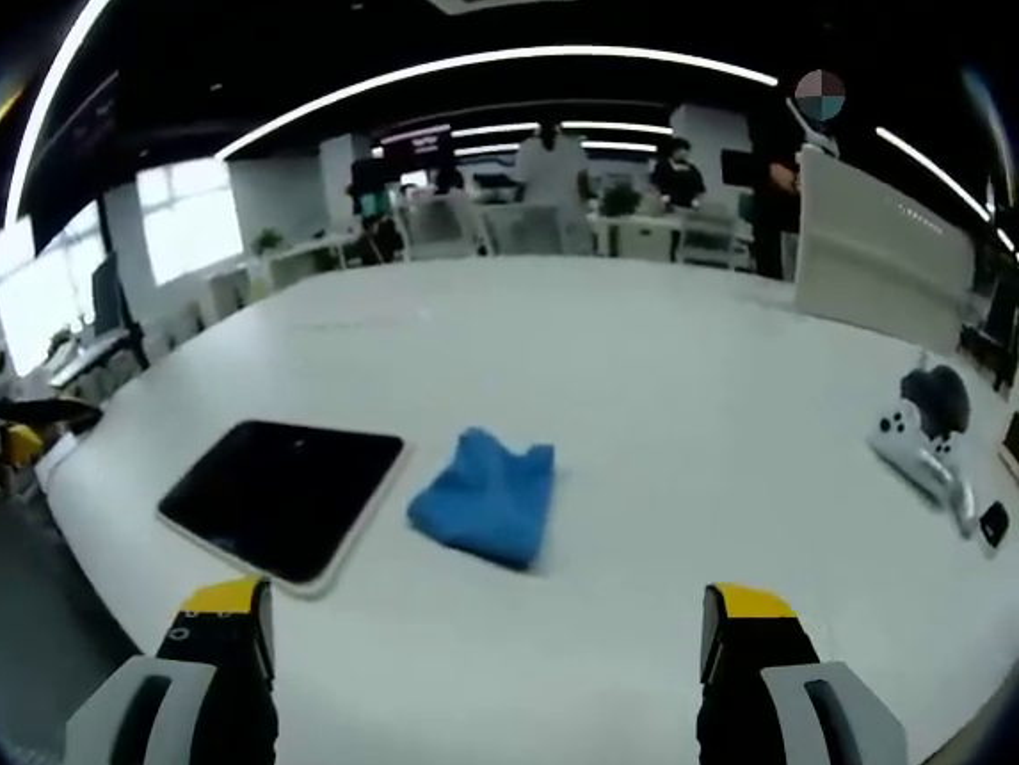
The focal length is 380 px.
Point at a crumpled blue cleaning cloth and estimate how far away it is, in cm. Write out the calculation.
Pixel: (486, 495)
Opposite edges: (430, 483), (548, 511)
Size in pixels = sqrt((548 - 430)^2 + (511 - 483)^2) = 121 px
True size: about 8.2 cm
Depth = focal length * true size / size in pixels = 380 * 8.2 / 121 = 25.8 cm
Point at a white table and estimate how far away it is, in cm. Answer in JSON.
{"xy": [646, 376], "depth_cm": 38.5}
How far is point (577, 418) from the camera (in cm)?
33.0
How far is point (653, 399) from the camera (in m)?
0.344
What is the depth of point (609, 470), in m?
0.270
